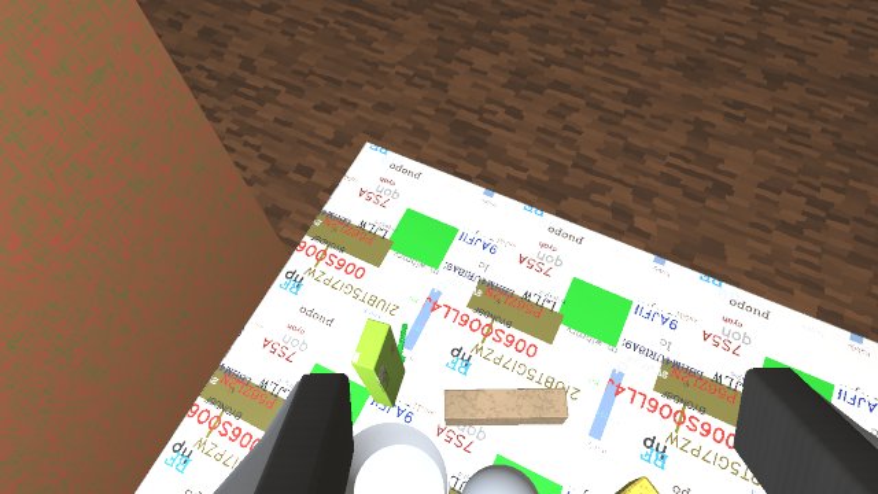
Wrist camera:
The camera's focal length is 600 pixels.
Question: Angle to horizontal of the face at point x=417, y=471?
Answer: 0 deg

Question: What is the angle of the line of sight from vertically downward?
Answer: 27 deg

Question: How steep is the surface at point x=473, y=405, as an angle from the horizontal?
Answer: 0 deg

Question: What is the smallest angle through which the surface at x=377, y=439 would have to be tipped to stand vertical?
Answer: 5 deg

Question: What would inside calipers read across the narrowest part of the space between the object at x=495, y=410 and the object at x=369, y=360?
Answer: 3.7 cm

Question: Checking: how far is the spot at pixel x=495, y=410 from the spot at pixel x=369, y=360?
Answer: 11.9 cm

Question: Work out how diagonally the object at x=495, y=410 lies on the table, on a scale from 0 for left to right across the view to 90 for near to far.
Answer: 0 deg

